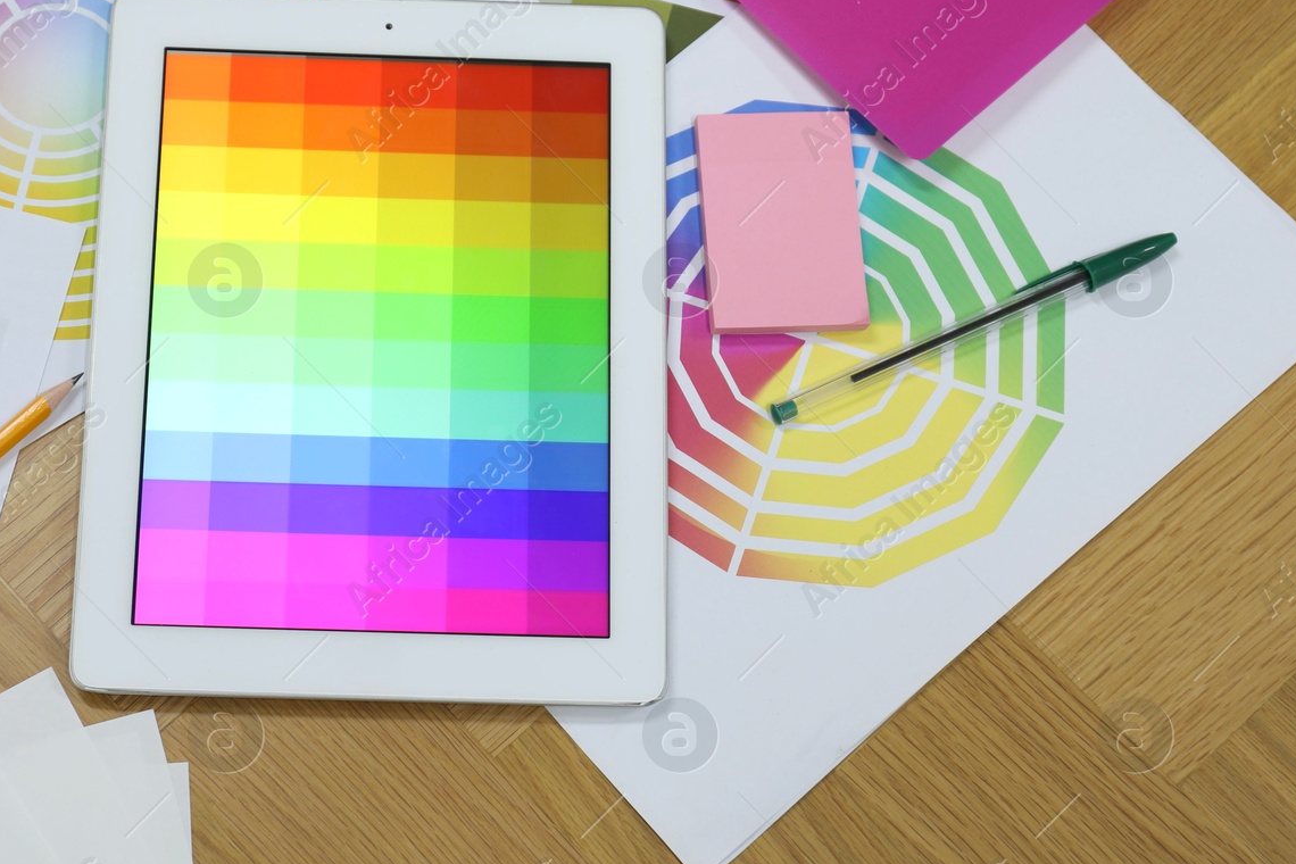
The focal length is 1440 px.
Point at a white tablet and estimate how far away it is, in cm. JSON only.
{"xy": [376, 351], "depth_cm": 49.1}
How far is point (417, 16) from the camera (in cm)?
51.0
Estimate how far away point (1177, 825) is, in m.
0.497
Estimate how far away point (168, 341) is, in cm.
49.0
